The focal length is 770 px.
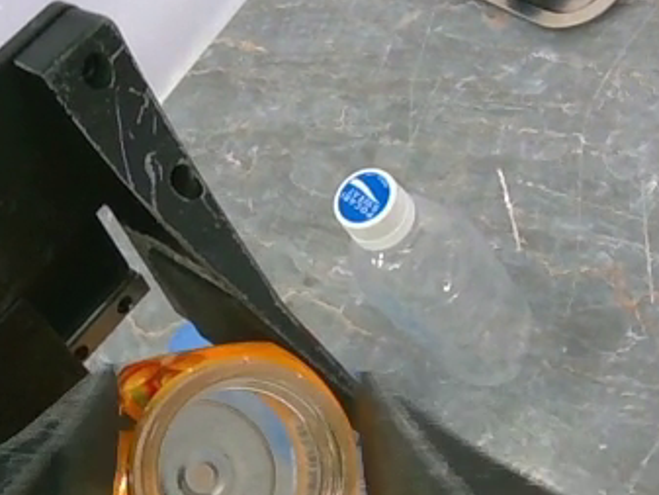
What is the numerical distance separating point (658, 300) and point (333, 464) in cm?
39.3

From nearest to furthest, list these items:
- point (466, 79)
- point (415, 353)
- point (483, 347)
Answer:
point (483, 347), point (415, 353), point (466, 79)

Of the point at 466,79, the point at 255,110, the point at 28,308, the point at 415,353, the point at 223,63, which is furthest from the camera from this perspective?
the point at 223,63

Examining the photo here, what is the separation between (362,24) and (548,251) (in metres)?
0.282

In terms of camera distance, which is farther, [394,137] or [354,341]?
[394,137]

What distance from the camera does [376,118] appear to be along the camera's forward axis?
0.631 meters

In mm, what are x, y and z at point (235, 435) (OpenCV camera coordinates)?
(-17, 33, 134)

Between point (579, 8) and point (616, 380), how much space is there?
0.278m

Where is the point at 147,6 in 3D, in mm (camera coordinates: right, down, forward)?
(-186, -246, 778)

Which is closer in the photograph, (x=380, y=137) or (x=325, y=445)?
(x=325, y=445)

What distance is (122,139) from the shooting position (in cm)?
16.9

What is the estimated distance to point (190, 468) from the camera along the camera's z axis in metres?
0.132

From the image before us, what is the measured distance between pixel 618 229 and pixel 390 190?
0.234 meters

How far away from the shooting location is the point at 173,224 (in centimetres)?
17.5

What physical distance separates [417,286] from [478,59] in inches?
11.93

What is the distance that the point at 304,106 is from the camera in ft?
2.206

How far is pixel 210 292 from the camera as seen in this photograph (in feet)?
0.613

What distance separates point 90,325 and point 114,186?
0.151ft

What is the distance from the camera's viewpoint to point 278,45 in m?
0.720

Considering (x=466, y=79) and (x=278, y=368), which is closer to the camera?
(x=278, y=368)

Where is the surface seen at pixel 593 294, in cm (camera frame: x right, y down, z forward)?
(16.4, 3.0, 49.4)

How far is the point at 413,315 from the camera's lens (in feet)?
1.273

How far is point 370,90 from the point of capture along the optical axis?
2.122 ft
